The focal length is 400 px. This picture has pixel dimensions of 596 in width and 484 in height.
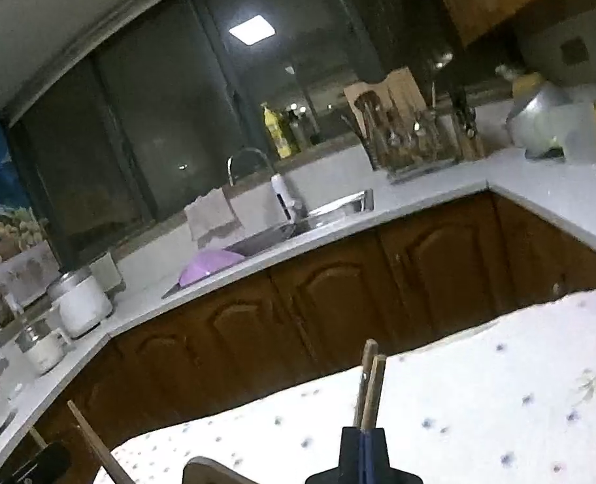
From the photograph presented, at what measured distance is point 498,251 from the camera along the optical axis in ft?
3.634

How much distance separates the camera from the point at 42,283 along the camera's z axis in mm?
1940

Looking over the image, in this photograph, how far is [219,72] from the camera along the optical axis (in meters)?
1.825

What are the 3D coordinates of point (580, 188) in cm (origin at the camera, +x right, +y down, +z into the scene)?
(56.8, -14.4, 68.3)

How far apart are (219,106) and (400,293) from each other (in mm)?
1268

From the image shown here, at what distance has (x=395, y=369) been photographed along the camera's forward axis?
459mm

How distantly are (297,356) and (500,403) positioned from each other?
40.26 inches

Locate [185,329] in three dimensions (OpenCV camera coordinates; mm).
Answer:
(-398, 289, 1348)

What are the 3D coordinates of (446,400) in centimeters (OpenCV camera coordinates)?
(15.5, 16.3, 37.7)

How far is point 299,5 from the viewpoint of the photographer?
168.3cm

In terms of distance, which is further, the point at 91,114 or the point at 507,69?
the point at 91,114

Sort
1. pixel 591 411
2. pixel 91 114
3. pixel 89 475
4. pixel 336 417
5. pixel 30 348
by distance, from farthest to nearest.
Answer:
1. pixel 91 114
2. pixel 30 348
3. pixel 89 475
4. pixel 336 417
5. pixel 591 411

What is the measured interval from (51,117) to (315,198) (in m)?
1.687

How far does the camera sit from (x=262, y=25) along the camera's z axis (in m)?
1.738

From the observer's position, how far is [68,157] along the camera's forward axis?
2.040 m

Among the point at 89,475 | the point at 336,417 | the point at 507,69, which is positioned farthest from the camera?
the point at 507,69

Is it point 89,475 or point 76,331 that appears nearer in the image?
point 89,475

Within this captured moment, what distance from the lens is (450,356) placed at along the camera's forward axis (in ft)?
1.423

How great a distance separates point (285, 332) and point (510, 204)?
79.3 centimetres

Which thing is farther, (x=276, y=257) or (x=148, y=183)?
(x=148, y=183)

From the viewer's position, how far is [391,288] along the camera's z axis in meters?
1.198

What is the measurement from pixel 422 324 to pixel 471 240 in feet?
1.017

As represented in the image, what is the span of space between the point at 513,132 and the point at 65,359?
5.729 ft
